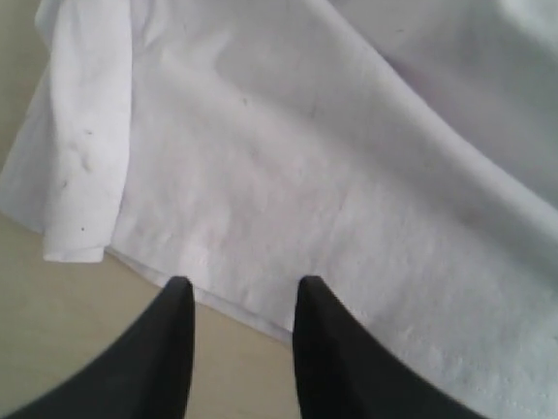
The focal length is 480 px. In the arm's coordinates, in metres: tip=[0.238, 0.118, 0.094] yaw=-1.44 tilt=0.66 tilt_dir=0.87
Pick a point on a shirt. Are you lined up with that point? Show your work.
Shirt: pixel (325, 164)
Where the gripper would land if lowered vertically: (346, 283)
Gap right in the image ≈ -0.009 m
Gap up in the image ≈ 0.053 m
Image right, in the arm's axes = (cos(yaw), sin(yaw)) = (cos(-1.44), sin(-1.44)) = (0.130, -0.991)
Image up, in the arm's axes = (-sin(yaw), cos(yaw)) = (0.991, 0.130)
Move = gap right · image right + gap up · image up = -0.009 · (0.130, -0.991) + 0.053 · (0.991, 0.130) = (0.051, 0.016) m
New position = tip + move = (0.238, 0.118) + (0.051, 0.016) = (0.289, 0.134) m
Length of the move = √(0.051² + 0.016²) = 0.053 m
Lined up (within 0.02 m)? 0.053 ≥ 0.02, so no
